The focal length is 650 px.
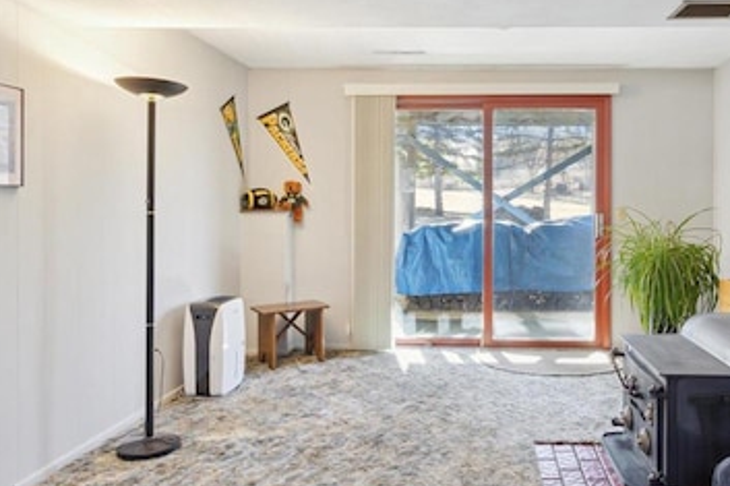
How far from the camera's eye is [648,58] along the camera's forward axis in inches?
182

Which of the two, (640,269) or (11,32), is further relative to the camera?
(640,269)

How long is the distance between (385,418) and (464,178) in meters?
2.28

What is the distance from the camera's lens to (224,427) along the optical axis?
3871 mm

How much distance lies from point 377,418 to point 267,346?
153cm

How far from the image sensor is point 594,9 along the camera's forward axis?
2.60 meters

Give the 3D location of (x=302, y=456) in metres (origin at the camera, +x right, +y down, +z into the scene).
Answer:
(-0.28, 1.04, 3.39)

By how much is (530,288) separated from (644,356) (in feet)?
9.45

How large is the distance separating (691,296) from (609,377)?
0.83 m

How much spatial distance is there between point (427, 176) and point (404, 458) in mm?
2715

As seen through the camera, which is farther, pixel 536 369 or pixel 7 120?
pixel 536 369

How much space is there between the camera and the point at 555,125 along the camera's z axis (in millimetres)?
5224

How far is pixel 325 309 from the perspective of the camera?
536 cm

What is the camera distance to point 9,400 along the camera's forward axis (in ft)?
10.1

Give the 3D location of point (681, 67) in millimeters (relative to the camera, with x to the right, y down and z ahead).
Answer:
(2553, -1421, 4841)

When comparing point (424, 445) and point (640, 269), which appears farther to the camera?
point (640, 269)

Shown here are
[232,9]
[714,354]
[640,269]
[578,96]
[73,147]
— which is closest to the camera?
[714,354]

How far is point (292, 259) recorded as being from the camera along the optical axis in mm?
5627

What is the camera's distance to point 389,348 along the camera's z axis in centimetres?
543

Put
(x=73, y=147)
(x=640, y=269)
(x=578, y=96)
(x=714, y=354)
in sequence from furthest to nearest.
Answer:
(x=578, y=96) → (x=640, y=269) → (x=73, y=147) → (x=714, y=354)

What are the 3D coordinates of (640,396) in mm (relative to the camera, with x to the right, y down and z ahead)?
(1157, 646, 2630)

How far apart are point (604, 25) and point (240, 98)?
334cm

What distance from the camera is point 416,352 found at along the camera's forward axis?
531 centimetres
